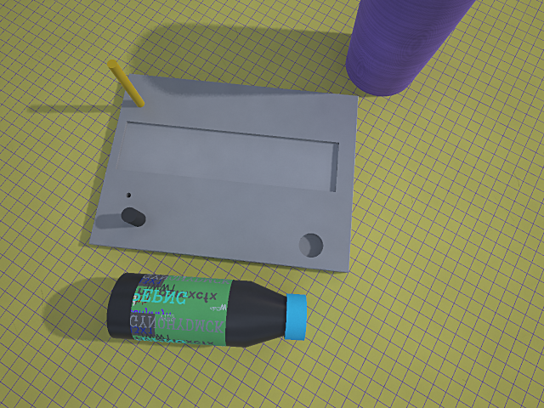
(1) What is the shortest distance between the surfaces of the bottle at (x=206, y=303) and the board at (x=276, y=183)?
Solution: around 17 mm
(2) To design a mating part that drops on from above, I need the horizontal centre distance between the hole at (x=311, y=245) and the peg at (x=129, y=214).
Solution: around 135 mm
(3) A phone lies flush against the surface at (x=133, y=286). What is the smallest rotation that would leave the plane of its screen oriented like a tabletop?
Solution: around 37 degrees
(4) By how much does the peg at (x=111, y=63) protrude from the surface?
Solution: around 53 mm
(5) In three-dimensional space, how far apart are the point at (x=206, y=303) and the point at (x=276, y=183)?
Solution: around 109 mm
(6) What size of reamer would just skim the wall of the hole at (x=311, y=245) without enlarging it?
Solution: around 19 mm
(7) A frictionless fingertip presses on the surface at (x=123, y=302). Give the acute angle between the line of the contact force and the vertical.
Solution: around 8 degrees
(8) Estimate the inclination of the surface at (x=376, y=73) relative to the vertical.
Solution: around 3 degrees
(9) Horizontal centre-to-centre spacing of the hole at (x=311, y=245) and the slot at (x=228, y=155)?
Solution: around 98 mm
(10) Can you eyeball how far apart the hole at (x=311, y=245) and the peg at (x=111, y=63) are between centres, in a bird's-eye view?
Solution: around 185 mm
